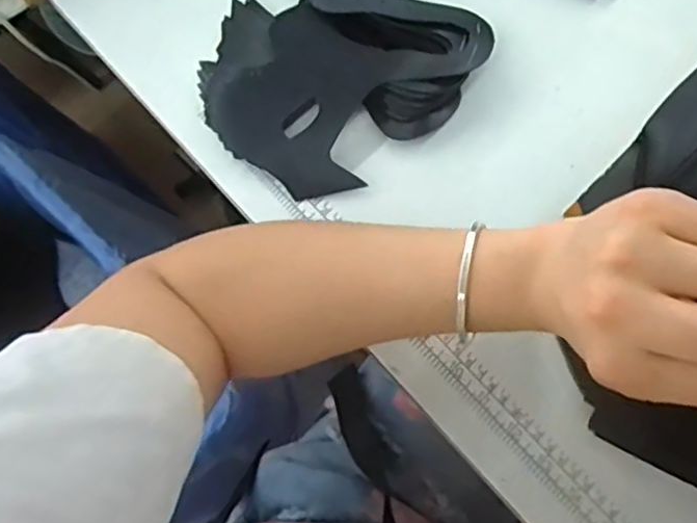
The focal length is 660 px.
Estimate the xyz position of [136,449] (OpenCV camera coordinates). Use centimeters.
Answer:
(-7.8, 7.2, 29.4)

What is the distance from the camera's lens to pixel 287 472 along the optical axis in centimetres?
61.6

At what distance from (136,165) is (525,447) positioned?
111.4cm

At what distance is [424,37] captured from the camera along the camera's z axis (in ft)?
1.480

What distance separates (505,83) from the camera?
1.518ft

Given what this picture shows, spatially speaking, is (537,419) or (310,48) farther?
(310,48)

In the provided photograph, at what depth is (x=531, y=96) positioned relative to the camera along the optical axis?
0.455 meters

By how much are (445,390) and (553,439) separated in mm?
73

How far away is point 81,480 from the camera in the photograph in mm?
266

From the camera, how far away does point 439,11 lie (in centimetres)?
45.3

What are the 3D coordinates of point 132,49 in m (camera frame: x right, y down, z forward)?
(-0.154, -0.160, 0.521)

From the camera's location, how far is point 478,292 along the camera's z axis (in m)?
0.312

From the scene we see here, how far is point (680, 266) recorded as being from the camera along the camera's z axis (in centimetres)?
21.5

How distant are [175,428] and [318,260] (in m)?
0.100

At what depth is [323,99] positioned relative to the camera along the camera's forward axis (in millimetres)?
463

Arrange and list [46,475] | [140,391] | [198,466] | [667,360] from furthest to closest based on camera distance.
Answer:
[198,466] > [140,391] > [46,475] > [667,360]

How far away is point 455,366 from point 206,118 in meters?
0.253

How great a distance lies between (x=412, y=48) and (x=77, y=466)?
1.043 ft

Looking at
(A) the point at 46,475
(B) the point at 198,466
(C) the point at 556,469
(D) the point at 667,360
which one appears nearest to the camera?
(D) the point at 667,360

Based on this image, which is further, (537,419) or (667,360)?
(537,419)

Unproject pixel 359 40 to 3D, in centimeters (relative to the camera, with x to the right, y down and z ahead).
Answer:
(1.1, -15.6, 45.8)

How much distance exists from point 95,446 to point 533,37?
37.8cm

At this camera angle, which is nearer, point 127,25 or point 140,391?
point 140,391
